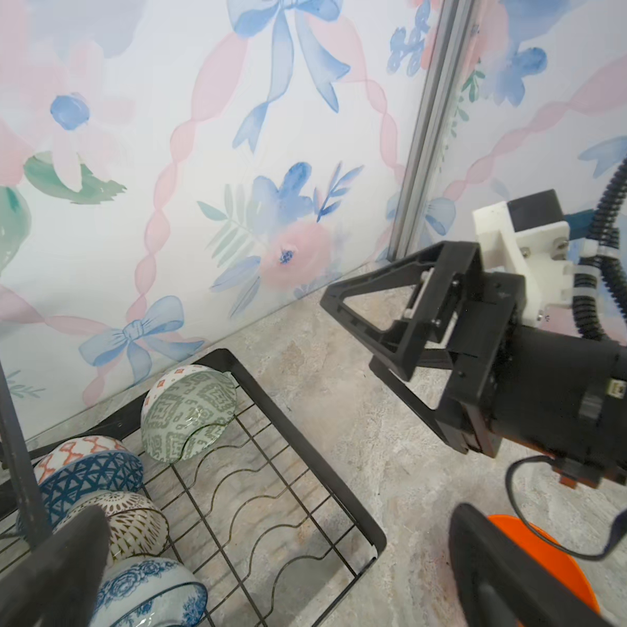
Q1. Moving the dish rack near (274, 534) horizontally to reach the brown-white patterned bowl near (138, 525): right or left?
1. left
2. right
A1. 1

Q2. To move toward the dish rack near (274, 534), should the gripper go up or down in the image?
1. down
2. up
A2. 1

Q3. I need the gripper to get closer to the brown-white patterned bowl near (138, 525). In the image, should it go down or up?
1. up
2. down
A3. 2

